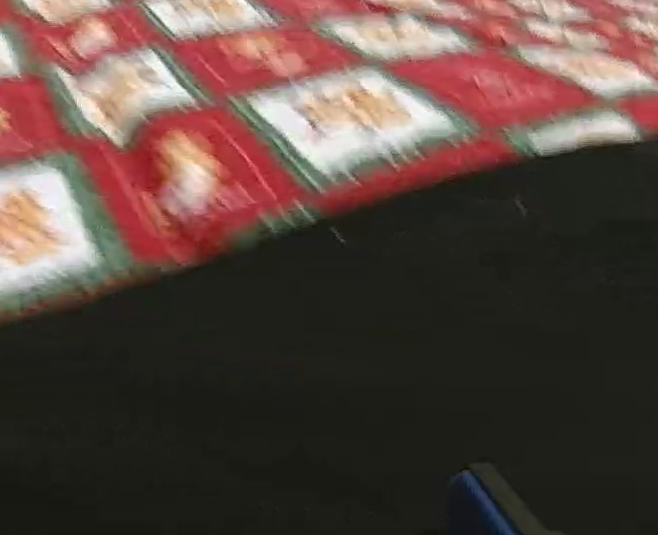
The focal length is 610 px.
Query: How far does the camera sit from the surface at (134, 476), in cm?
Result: 13.4
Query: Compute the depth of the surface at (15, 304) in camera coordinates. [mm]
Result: 181
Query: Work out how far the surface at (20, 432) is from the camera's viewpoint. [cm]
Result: 13.5
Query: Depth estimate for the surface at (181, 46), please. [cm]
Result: 34.0
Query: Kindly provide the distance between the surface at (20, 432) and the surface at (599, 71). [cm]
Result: 37.2
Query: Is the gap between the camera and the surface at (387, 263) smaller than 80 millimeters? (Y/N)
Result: N
